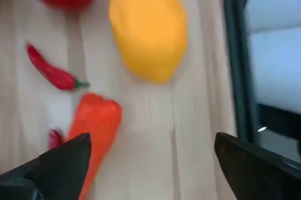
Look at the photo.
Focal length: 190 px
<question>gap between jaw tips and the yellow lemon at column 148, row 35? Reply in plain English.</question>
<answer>6.8 cm, roughly.</answer>
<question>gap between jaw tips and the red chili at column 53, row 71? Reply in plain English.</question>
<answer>10.4 cm, roughly.</answer>
